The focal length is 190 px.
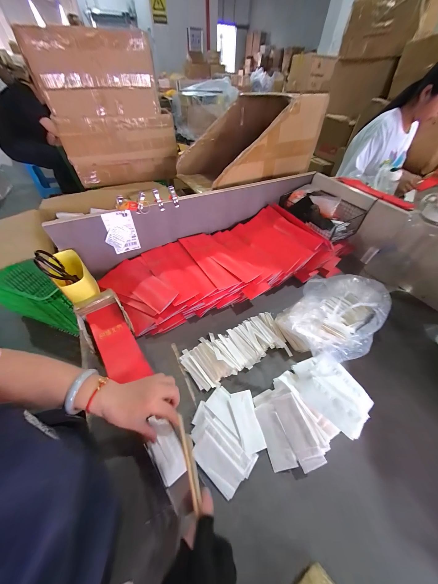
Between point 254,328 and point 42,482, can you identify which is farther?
point 254,328

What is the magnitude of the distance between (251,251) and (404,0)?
6.632ft

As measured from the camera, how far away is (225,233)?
28.48 inches

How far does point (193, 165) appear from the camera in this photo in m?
0.971

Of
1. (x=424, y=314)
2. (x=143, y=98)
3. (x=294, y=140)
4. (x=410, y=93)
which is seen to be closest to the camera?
(x=424, y=314)

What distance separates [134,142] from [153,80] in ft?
0.850

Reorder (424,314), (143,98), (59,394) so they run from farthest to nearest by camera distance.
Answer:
1. (143,98)
2. (424,314)
3. (59,394)

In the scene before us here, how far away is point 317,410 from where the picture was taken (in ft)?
1.161

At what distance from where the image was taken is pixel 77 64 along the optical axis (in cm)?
76.1

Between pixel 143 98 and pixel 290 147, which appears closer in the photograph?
pixel 290 147

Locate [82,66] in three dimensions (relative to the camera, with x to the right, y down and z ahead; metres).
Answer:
(-0.545, -0.900, 0.765)

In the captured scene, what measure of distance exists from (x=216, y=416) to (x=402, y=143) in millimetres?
1688

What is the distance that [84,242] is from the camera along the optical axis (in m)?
0.559

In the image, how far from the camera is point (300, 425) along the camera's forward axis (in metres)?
0.351

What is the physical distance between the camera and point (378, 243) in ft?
2.141

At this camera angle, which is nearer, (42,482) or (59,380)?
(42,482)

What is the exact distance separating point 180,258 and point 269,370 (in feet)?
1.356

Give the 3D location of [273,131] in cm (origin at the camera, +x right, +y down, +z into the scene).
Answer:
(18.7, -55.1, 65.7)

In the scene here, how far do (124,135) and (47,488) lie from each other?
4.133 ft

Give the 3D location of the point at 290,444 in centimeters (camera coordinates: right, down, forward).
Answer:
(13.2, 28.3, 35.5)

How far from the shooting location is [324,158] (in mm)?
1849

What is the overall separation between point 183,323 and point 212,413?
0.748ft

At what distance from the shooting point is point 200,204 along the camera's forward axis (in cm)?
63.5
